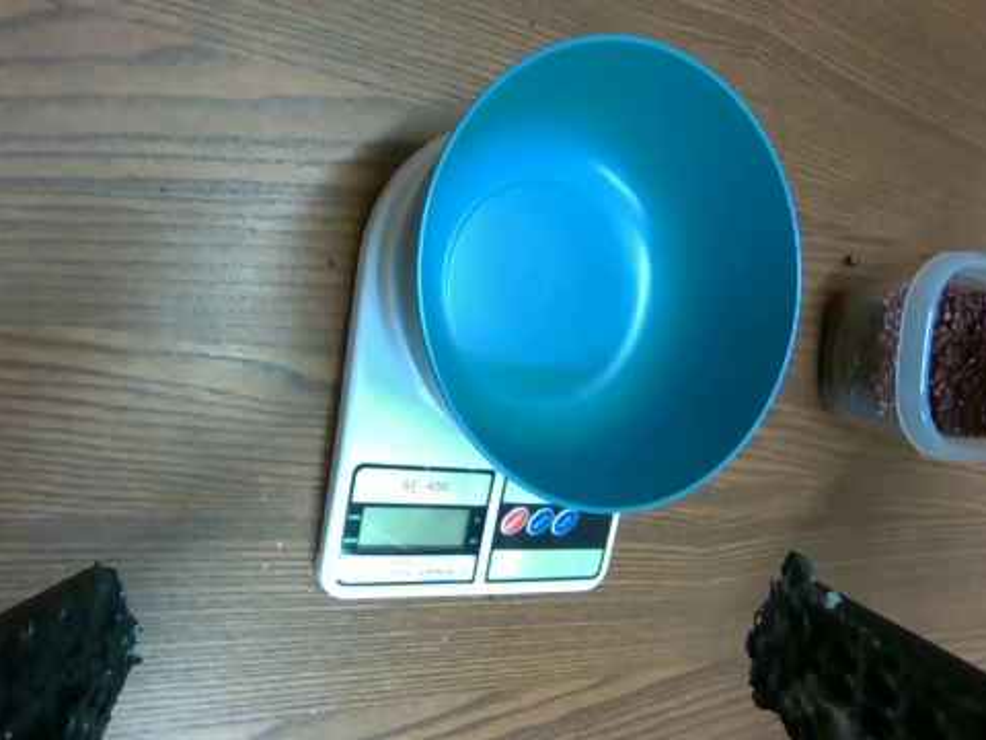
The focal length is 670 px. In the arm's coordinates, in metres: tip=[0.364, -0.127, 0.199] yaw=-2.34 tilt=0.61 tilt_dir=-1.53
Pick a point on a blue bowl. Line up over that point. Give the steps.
Blue bowl: pixel (609, 268)
Spot straight below the gripper: (241, 435)
Gap right in the picture ≈ 0.155 m
Gap up in the picture ≈ 0.077 m
Picture right, in the arm's axes = (cos(yaw), sin(yaw)) = (cos(-2.34), sin(-2.34)) = (-0.696, -0.718)
Picture up, in the arm's axes = (-sin(yaw), cos(yaw)) = (0.718, -0.696)
Move = gap right × picture right + gap up × picture up = 0.155 × (-0.696, -0.718) + 0.077 × (0.718, -0.696) = (-0.053, -0.165) m
Target = tip + move = (0.364, -0.127) + (-0.053, -0.165) = (0.311, -0.292) m
Length of the move = √((-0.053)² + (-0.165)²) = 0.173 m
Lined up to begin with (within 0.02 m)? 0.173 ≥ 0.02, so no
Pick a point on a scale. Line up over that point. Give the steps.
Scale: pixel (440, 531)
Spot straight below the gripper: (241, 435)
Gap right in the picture ≈ 0.085 m
Gap up in the picture ≈ -0.045 m
Picture right, in the arm's axes = (cos(yaw), sin(yaw)) = (cos(-2.34), sin(-2.34)) = (-0.696, -0.718)
Picture up, in the arm's axes = (-sin(yaw), cos(yaw)) = (0.718, -0.696)
Move = gap right × picture right + gap up × picture up = 0.085 × (-0.696, -0.718) + (-0.045) × (0.718, -0.696) = (-0.091, -0.030) m
Target = tip + move = (0.364, -0.127) + (-0.091, -0.030) = (0.273, -0.157) m
Length of the move = √((-0.091)² + (-0.030)²) = 0.096 m
Lined up to begin with (within 0.02 m)? 0.096 ≥ 0.02, so no
